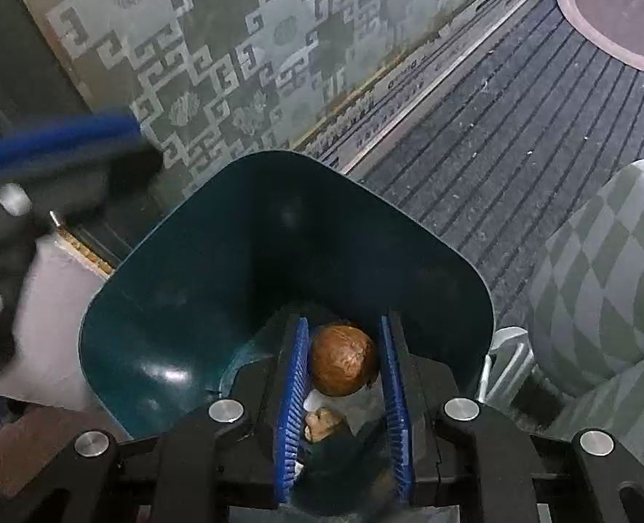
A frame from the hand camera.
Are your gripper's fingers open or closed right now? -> They are partly open, with a gap between the two blue pads.
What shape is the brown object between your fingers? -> It is roughly round, like a ball.
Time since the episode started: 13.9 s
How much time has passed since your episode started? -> 13.9 s
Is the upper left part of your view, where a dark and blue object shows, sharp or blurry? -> Blurry
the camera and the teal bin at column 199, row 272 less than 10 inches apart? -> No
